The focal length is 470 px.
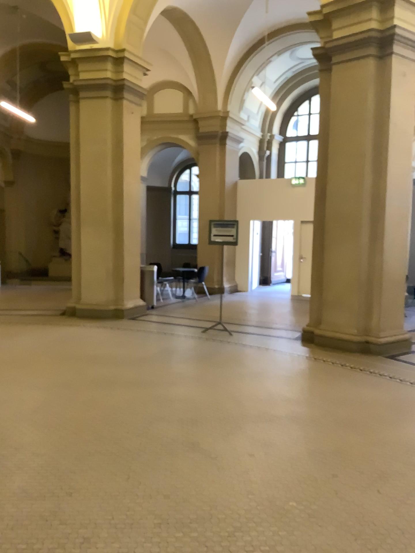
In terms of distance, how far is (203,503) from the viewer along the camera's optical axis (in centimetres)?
272

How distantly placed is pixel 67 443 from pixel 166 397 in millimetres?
1161

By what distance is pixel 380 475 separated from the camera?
3.08m

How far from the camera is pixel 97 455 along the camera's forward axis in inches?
128

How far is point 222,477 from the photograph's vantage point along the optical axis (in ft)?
9.86

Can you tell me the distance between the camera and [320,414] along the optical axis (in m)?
4.08

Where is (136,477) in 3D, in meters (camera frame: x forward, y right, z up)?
(2.98, -0.45, -1.33)

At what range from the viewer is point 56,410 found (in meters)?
4.02

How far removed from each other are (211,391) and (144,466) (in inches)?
61.5

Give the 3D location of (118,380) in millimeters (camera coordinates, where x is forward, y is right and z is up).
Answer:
(4816, -909, -1138)

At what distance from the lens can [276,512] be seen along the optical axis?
2650mm

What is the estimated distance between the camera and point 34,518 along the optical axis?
100 inches

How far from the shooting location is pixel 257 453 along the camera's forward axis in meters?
3.34

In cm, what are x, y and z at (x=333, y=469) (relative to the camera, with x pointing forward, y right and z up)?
(315, 86, -135)
